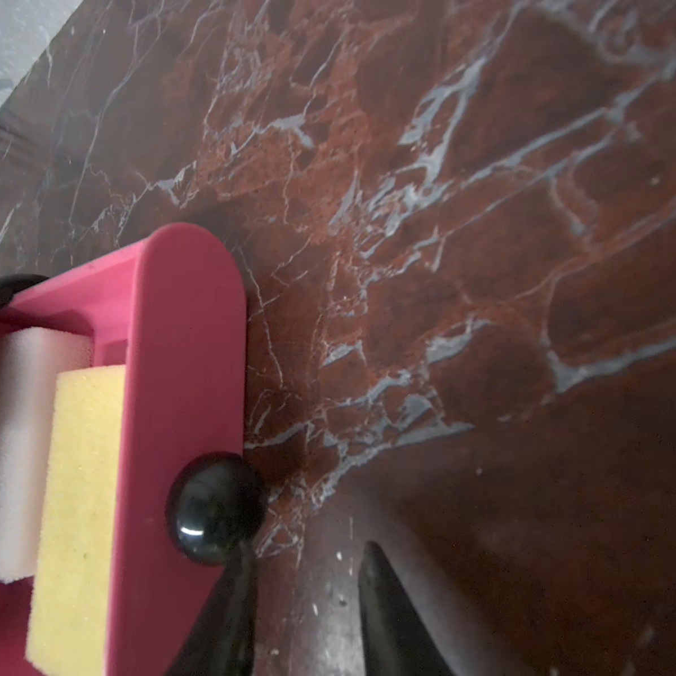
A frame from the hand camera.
[request] Could you tell me the side and height adjustment to line the gripper up with the yellow sponge at pixel (66, 632)?
(A) 9 cm to the right, 7 cm up (B) 9 cm to the left, 7 cm down (C) 9 cm to the left, 7 cm up (D) 9 cm to the right, 7 cm down
[reply] B
[request] Should you shift left or right to be lined up with the black knob at pixel (216, 505)?
(A) right (B) left
[reply] B
[request] How far away along the pointing direction is the yellow sponge at pixel (66, 632) from the gripper fingertips? In cm, please. Round it.
[reply] 2 cm
[request] Suppose you drive the end effector forward by 8 cm. Would you still come up short of the white sponge at pixel (32, 355)?
(A) No (B) Yes
[reply] B
[request] What lateral offset separates the white sponge at pixel (32, 355) from the gripper's fingertips?
(A) 14 cm to the right (B) 14 cm to the left
[reply] B
